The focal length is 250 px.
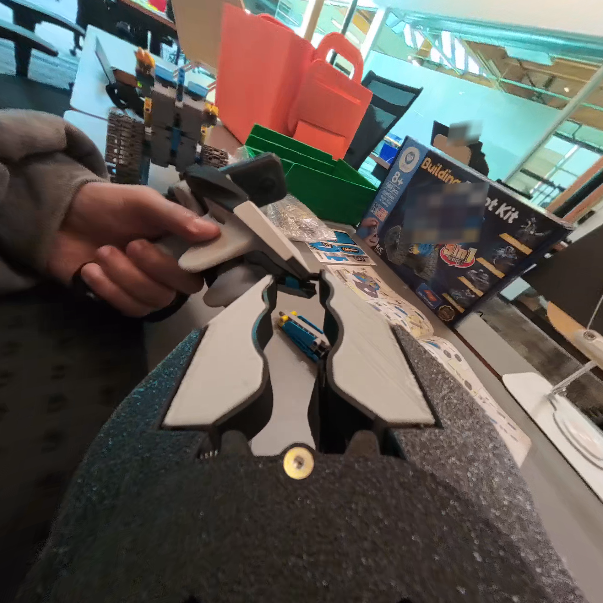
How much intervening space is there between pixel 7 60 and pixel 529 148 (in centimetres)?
480.1

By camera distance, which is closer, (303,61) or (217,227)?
(217,227)

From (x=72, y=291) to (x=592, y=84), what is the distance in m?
4.55

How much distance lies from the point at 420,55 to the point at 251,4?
9.565 ft

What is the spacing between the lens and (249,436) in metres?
0.07

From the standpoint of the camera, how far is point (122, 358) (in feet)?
0.60

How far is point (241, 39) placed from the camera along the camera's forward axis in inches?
25.63

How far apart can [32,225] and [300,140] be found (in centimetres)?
64.3

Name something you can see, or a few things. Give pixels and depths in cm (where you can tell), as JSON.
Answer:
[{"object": "dark kit box", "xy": [457, 235]}, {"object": "small blue-and-yellow brick assembly", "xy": [301, 336], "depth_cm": 28.0}, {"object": "grey table", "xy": [287, 385], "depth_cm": 24.7}]

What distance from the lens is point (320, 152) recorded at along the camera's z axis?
69.5 centimetres

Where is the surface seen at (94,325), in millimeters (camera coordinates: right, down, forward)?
(-154, 18, 189)

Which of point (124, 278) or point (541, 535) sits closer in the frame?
point (541, 535)

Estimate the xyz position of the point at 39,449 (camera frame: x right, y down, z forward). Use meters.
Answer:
(-0.136, 0.077, 0.131)

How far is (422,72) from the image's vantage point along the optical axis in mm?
4004

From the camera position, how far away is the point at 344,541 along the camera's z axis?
4.2 cm

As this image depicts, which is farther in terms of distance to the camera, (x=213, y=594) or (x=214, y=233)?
(x=214, y=233)

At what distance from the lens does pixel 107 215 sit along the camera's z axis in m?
0.17

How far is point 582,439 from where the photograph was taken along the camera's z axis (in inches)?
15.00
